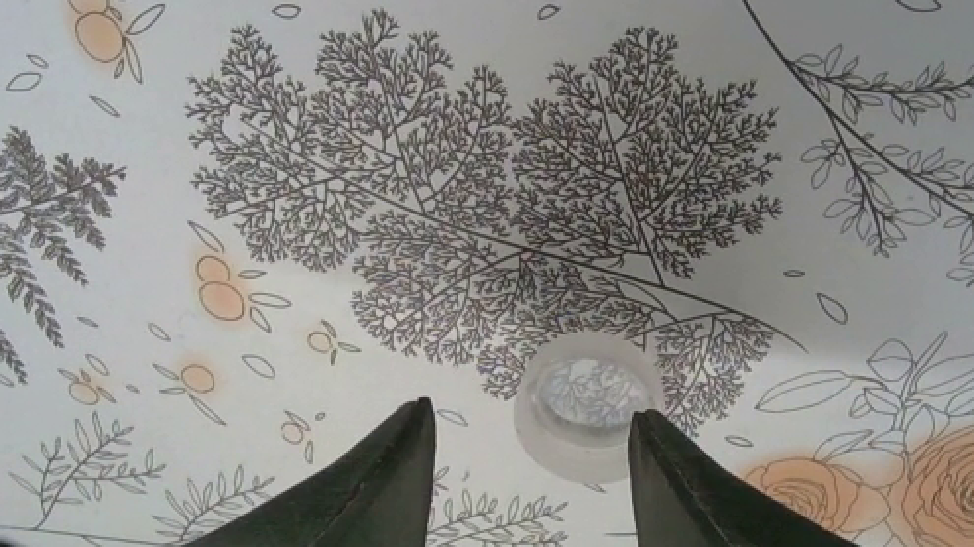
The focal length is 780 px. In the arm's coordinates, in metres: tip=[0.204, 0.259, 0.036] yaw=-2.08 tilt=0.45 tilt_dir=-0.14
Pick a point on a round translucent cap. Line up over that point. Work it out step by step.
Round translucent cap: pixel (587, 398)
Spot straight below the gripper: (552, 358)
Gap right in the picture: about 0.008 m
Gap up in the picture: about -0.010 m
Picture right, in the arm's axes = (cos(yaw), sin(yaw)) = (cos(-2.08), sin(-2.08)) = (-0.487, -0.873)
Picture up, in the arm's axes = (-sin(yaw), cos(yaw)) = (0.873, -0.487)
Move = gap right * picture right + gap up * picture up = 0.008 * (-0.487, -0.873) + (-0.010) * (0.873, -0.487) = (-0.013, -0.002) m
Goal = tip + move = (0.204, 0.259) + (-0.013, -0.002) = (0.191, 0.257) m
Distance to move = sqrt((-0.013)^2 + (-0.002)^2) = 0.013 m
Already lined up (within 0.02 m)? 0.013 < 0.02, so yes
